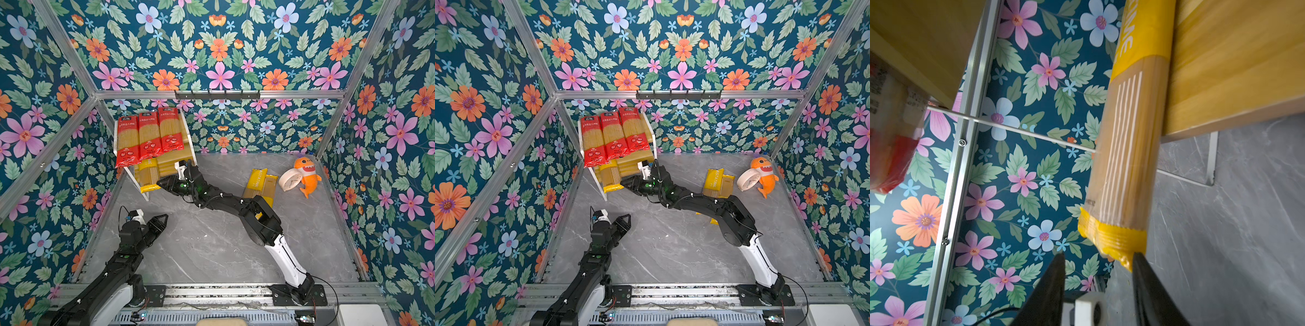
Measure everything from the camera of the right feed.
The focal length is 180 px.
wrist frame vert delta from the gripper axis to the yellow pack at (1123, 157) (centimeters; positive means down) ... -3.4
lateral move to align with the yellow pack at (1123, 157) (centimeters; use signs: + is left) ... -1.8
axial distance tip to the yellow pack at (1123, 157) (centimeters) ... 4.3
